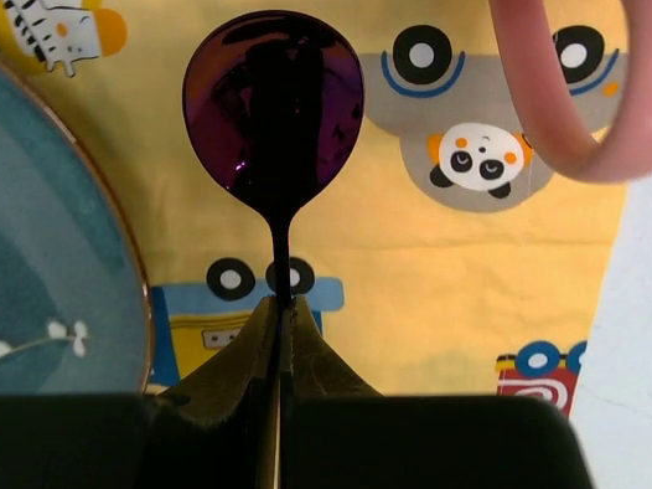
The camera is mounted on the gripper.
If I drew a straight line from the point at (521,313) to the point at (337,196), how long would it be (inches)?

3 in.

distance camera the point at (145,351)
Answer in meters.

0.17 m.

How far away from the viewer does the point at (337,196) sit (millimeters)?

173 mm.

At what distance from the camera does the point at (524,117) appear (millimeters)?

107 mm.

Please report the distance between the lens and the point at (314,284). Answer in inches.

7 in.

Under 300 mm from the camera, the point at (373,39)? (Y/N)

Y.

